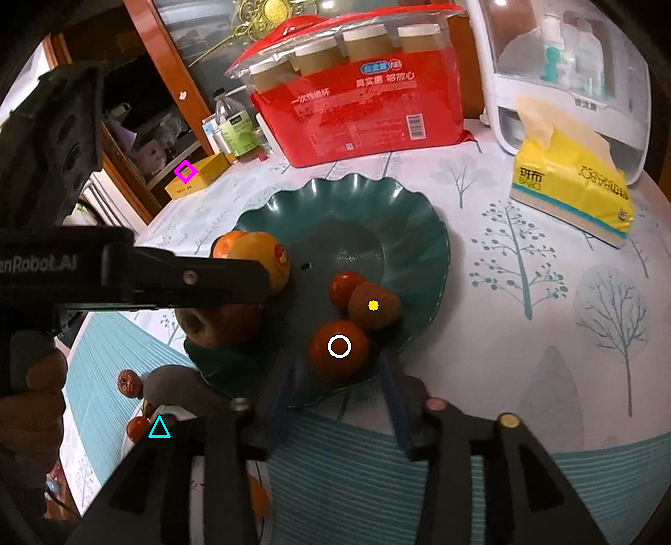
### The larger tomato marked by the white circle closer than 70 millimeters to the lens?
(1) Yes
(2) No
2

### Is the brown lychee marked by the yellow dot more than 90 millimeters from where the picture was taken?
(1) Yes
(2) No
1

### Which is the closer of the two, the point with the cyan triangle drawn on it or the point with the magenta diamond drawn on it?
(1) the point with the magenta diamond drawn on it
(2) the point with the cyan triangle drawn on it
2

